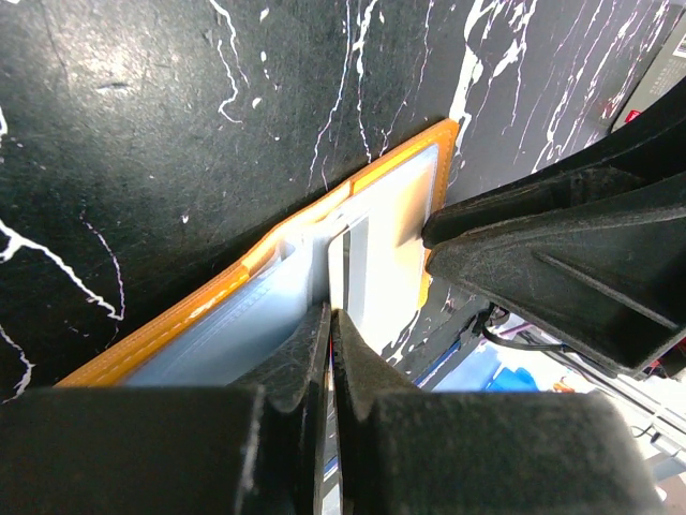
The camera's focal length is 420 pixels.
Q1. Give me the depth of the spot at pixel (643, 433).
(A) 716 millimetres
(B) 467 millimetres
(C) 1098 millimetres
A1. A

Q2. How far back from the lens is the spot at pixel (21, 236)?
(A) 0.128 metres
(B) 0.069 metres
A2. B

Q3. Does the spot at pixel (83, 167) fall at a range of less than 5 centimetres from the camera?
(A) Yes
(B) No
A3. B

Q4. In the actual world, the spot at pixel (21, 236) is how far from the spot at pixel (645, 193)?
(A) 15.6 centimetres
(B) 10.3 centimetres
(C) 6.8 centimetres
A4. A

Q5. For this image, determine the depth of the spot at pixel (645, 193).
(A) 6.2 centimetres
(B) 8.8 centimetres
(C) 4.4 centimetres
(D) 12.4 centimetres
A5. D

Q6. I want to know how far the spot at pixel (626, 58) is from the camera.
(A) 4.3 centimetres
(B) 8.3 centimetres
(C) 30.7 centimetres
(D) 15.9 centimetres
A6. C

